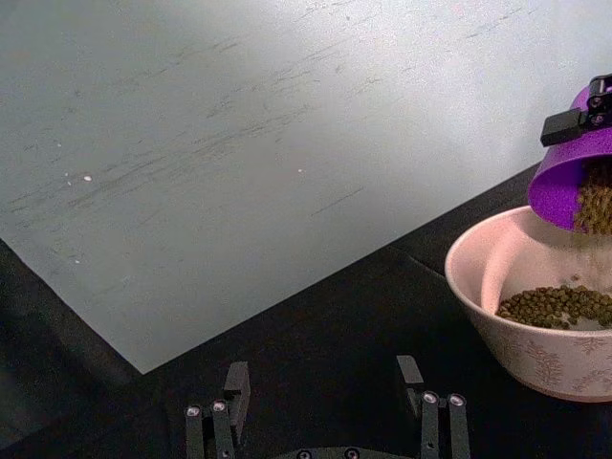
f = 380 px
* **the spot at pixel (x=351, y=80) depth value (cm):** 69
* **straight-line distance the spot at pixel (x=424, y=21) to the spot at pixel (x=185, y=237) (cm):** 59
* **estimated depth of the spot at pixel (x=560, y=32) (cm):** 80
* **distance the spot at pixel (x=560, y=32) to the spot at pixel (x=78, y=402) (cm):** 115
